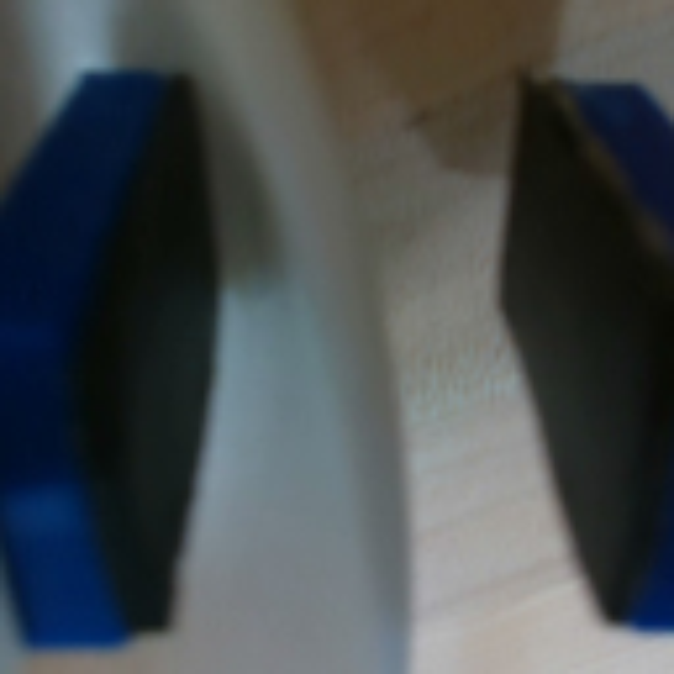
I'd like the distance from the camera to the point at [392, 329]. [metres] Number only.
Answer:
0.089
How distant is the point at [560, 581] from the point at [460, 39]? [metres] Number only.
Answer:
0.076
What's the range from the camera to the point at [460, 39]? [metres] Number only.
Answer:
0.073
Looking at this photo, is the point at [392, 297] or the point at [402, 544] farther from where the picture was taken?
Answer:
point at [402, 544]
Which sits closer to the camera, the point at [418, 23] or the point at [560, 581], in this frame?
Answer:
point at [418, 23]
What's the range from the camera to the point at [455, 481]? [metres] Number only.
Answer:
0.103
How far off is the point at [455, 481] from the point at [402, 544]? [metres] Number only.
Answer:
0.013
